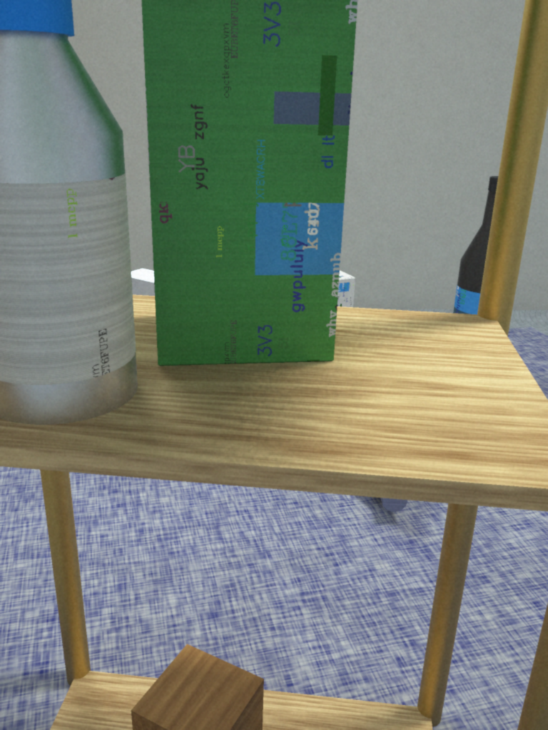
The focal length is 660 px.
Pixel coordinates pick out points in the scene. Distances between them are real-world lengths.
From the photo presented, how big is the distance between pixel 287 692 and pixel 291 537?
0.186m

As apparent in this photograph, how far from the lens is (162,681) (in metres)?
0.407

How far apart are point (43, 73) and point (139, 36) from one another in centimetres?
374.5

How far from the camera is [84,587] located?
1.880 ft

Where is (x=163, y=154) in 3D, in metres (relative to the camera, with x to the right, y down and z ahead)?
(-0.040, -0.077, 0.242)

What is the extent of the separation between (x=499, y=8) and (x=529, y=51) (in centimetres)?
384.1

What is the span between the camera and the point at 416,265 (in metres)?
4.057

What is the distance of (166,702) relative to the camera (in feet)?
1.289

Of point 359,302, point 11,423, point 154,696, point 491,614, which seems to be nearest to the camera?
point 11,423

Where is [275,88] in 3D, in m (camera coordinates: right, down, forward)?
(0.000, -0.100, 0.238)

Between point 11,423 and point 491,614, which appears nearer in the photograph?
point 11,423

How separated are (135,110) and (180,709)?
12.094 feet

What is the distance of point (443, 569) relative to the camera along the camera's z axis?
1.341 feet

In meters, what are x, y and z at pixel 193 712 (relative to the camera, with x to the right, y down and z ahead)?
(-0.047, 0.204, 0.387)

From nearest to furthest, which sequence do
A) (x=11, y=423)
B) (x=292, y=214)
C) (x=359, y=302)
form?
(x=11, y=423) < (x=292, y=214) < (x=359, y=302)

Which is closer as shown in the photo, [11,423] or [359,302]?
[11,423]

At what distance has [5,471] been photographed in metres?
0.739

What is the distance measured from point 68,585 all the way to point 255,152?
32.8cm

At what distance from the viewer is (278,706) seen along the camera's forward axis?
45.9cm

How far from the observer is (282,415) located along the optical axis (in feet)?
0.775

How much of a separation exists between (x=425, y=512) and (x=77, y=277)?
21.90 inches

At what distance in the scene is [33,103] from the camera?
7.54 inches
